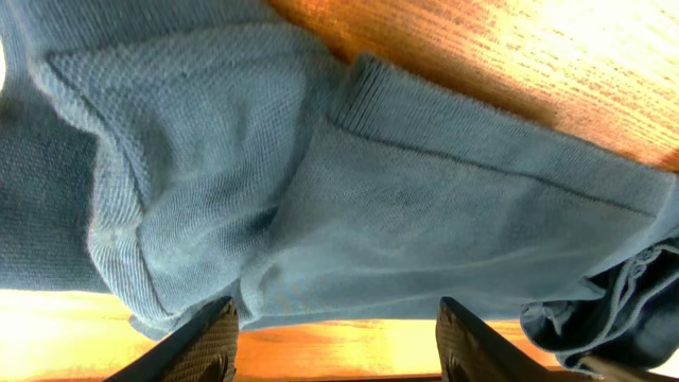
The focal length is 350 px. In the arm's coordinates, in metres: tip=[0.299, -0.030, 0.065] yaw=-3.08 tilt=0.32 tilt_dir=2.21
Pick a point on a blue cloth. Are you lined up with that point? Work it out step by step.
Blue cloth: at (308, 186)
Spot straight below the gripper: (313, 180)
Gap right in the image ~ -0.002 m
Gap up in the image ~ -0.003 m
Image right, in the arm's axes = (cos(yaw), sin(yaw)) = (cos(-3.08), sin(-3.08)) = (-0.998, -0.062)
Image up, in the arm's axes = (-sin(yaw), cos(yaw)) = (0.062, -0.998)
Move = gap right * image right + gap up * image up = -0.002 * (-0.998, -0.062) + (-0.003) * (0.062, -0.998) = (0.002, 0.003) m
Target = tip + move = (0.299, -0.030) + (0.002, 0.003) = (0.301, -0.027) m
Distance to move = sqrt(0.002**2 + 0.003**2) = 0.004 m
Lined up (within 0.02 m)? 0.004 < 0.02, so yes
